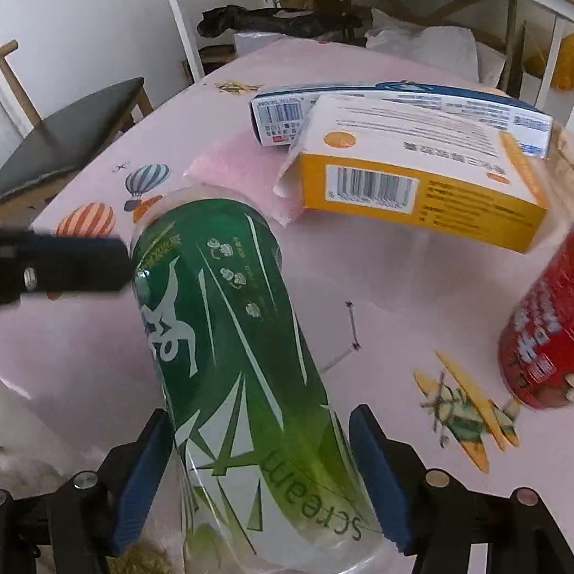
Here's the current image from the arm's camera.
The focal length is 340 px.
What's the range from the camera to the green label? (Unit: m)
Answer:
Approximately 0.079 m.
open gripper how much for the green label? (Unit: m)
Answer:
Approximately 0.047 m.
